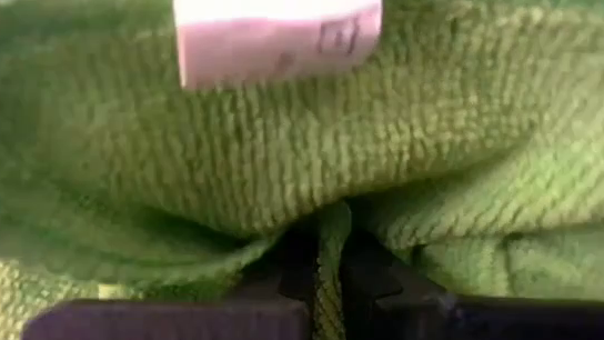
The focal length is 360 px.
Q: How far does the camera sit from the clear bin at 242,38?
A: I can't tell, because I don't see any clear bin.
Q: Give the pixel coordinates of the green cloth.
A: 262,155
